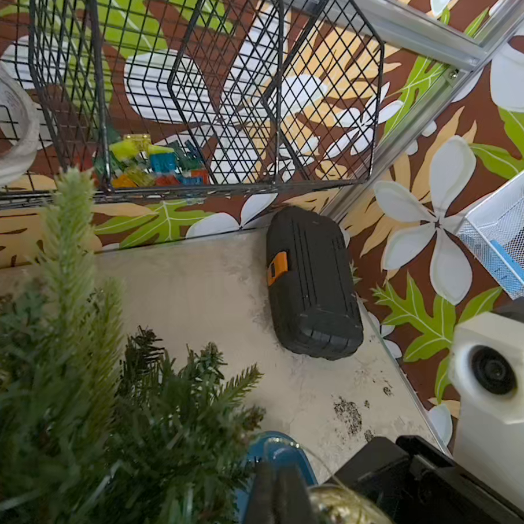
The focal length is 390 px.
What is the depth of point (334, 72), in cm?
48.4
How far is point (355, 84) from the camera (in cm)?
52.8
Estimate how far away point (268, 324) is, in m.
0.620
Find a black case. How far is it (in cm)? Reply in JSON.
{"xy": [312, 295], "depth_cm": 60.2}
